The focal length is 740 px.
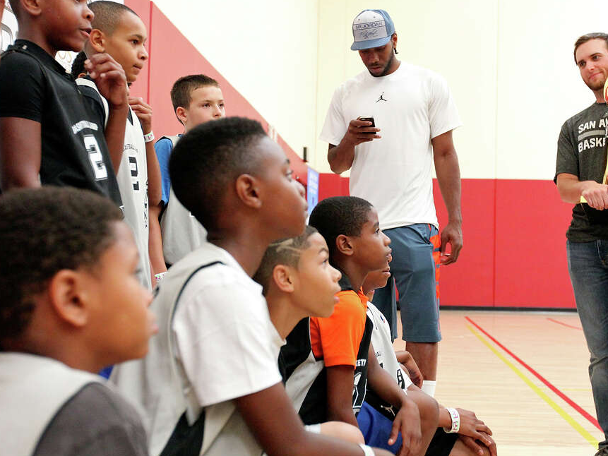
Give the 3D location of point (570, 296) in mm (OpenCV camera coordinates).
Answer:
(4053, 1038, 11163)

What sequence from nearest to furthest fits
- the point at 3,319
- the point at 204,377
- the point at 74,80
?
the point at 3,319, the point at 204,377, the point at 74,80

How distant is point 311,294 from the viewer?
1.54m

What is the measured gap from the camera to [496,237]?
11394mm

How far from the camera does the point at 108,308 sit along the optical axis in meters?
0.89

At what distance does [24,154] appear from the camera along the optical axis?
1647 millimetres

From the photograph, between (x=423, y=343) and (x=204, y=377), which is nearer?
(x=204, y=377)

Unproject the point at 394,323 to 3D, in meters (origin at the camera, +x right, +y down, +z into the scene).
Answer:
(0.38, 0.40, 3.12)

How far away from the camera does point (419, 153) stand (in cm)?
309

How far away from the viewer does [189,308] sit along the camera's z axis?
3.78 ft

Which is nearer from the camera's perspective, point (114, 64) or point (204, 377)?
point (204, 377)

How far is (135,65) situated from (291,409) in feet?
5.22

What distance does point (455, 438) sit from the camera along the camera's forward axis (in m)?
2.03

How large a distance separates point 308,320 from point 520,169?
1021cm

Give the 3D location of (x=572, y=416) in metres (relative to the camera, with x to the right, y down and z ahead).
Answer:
(1.43, 1.01, 3.92)

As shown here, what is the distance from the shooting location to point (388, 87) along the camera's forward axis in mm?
3143

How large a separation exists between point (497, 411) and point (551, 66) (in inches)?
334

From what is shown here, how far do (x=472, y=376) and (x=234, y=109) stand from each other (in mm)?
2879

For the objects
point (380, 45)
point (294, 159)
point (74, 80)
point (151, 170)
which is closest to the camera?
point (74, 80)

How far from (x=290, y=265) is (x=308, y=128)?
9.71 metres

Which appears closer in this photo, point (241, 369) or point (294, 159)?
point (241, 369)

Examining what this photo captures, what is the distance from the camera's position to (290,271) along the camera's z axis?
1554 millimetres

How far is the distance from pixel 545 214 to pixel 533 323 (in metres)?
2.39
